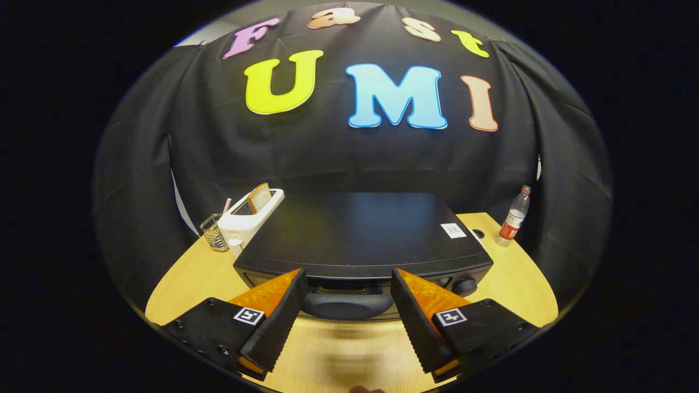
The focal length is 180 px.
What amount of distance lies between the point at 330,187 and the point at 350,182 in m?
0.078

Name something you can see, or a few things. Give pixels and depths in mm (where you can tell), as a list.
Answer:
- wire basket [214, 231]
- plastic bottle [514, 217]
- dark door handle [347, 305]
- white slot toaster [252, 215]
- knob [465, 286]: 152 mm
- wooden table [514, 278]

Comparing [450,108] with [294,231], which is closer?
[294,231]

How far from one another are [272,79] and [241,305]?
72.8cm

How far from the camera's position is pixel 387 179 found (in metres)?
0.634

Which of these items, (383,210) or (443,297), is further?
(383,210)

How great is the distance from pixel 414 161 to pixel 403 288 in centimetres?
58.1

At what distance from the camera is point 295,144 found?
0.571 meters

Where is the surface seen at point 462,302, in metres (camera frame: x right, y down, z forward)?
(0.065, 0.072, 0.071)

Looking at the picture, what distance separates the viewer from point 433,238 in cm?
20.5

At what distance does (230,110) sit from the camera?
1.570ft

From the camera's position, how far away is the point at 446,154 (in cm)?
59.1

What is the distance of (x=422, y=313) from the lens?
2.73 inches

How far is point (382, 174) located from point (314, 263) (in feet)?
1.677

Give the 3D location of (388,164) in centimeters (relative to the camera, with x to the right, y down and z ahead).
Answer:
(12.1, -14.1, 61.0)

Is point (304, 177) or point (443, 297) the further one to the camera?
point (304, 177)

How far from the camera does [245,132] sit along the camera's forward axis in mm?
533

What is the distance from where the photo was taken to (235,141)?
0.543 metres
